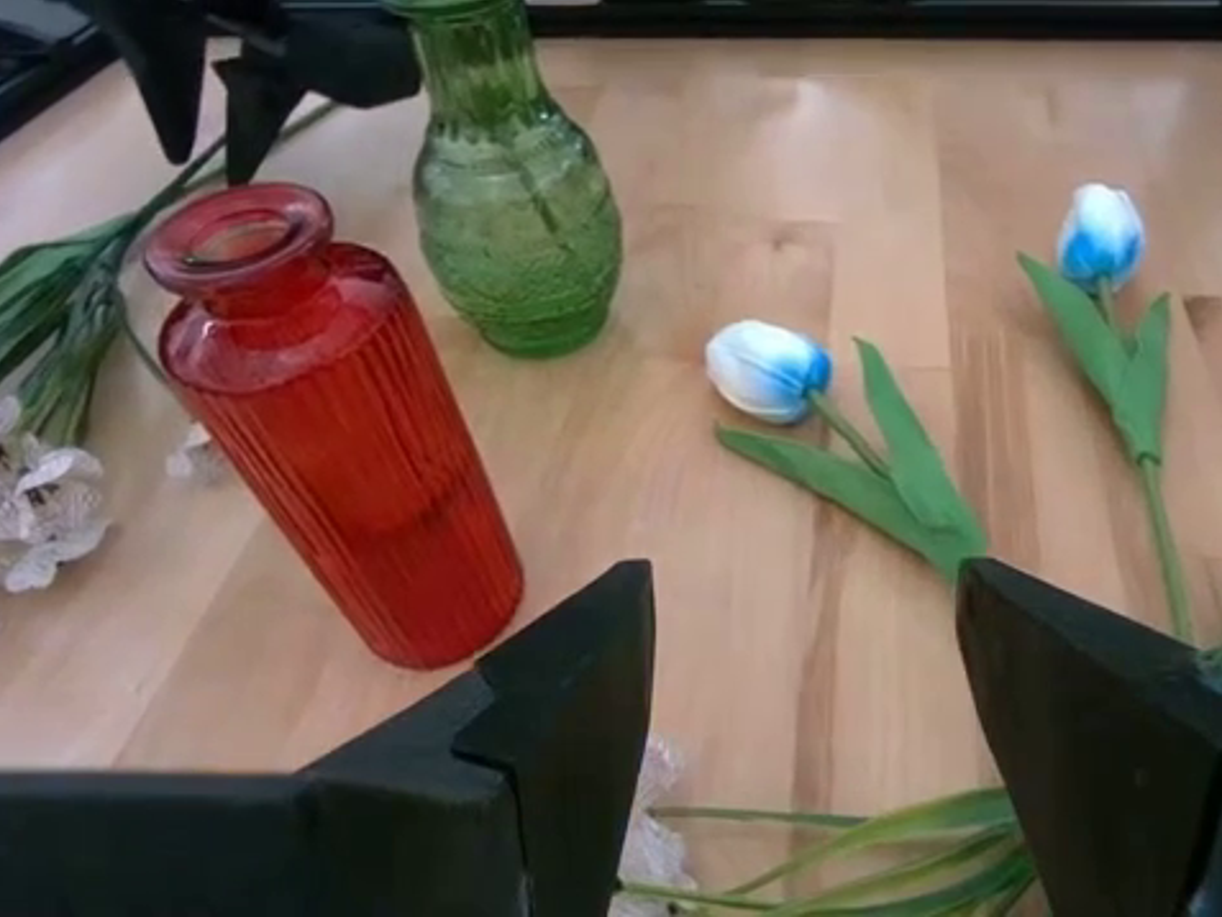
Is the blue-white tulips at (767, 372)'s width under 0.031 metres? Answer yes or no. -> No
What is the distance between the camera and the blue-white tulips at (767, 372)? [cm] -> It's 29.1 centimetres away.
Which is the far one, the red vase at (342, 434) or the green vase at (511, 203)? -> The green vase sits farther back.
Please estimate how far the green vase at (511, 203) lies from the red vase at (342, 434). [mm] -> Close to 128 millimetres.
